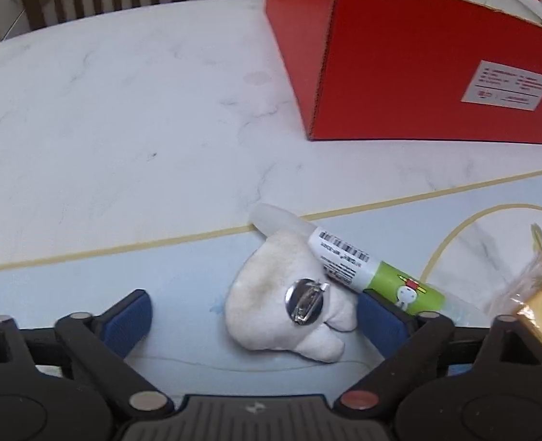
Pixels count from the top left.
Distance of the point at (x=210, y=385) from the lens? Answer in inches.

about 5.6 inches

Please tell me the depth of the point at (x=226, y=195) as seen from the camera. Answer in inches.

about 7.9 inches

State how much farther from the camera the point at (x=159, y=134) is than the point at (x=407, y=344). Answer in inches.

about 5.6 inches

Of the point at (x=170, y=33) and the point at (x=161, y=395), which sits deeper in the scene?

the point at (x=170, y=33)

